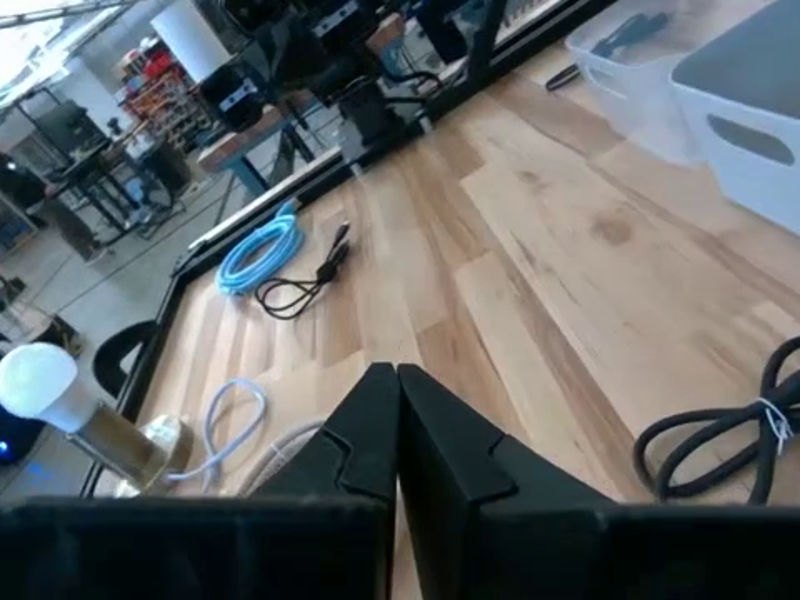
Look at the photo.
Which way, right or left, must a person slide the white bulb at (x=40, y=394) in this image to put it in line with the gripper? right
The white handled bin at (x=777, y=85) stays where it is. Does the white bulb need to be moved left or right to reach it? right
To get the white bulb to the white handled bin at (x=777, y=85), which way does it have to go in the frame: down or up? up
